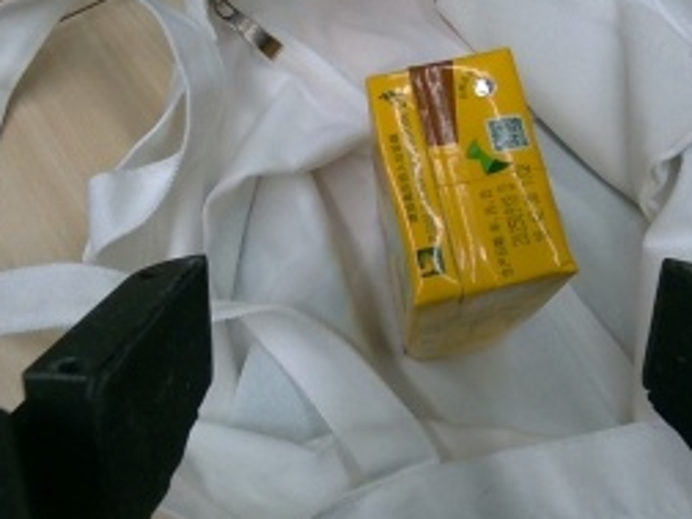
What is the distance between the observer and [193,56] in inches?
8.20

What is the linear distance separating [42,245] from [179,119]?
84 millimetres

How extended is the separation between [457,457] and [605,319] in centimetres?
9.6

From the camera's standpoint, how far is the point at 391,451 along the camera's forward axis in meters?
0.186

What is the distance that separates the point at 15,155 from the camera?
0.867ft

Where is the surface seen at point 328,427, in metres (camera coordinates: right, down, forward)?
(-0.006, 0.057, 0.205)

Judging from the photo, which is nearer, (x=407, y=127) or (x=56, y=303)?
(x=407, y=127)

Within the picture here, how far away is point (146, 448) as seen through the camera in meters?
0.075

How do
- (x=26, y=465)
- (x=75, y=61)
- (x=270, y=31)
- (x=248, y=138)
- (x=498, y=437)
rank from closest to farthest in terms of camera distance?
(x=26, y=465)
(x=498, y=437)
(x=248, y=138)
(x=270, y=31)
(x=75, y=61)

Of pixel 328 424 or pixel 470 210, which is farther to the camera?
pixel 328 424

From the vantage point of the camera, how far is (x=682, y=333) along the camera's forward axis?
8.5 cm

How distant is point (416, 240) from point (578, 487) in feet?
0.303

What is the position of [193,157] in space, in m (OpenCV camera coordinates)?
(-0.054, -0.036, 0.214)

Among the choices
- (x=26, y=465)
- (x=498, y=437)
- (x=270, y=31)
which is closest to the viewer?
(x=26, y=465)

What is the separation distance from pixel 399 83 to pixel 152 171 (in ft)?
0.333

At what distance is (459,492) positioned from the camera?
0.180 m

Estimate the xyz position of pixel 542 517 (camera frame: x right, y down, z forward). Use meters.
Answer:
(0.058, 0.076, 0.175)

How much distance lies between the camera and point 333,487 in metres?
0.188

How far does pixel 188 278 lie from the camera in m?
0.088

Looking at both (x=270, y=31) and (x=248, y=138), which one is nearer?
(x=248, y=138)

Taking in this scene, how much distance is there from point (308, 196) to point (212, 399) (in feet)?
0.275

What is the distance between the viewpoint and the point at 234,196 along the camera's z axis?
233 millimetres

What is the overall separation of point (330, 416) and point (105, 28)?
0.706 feet
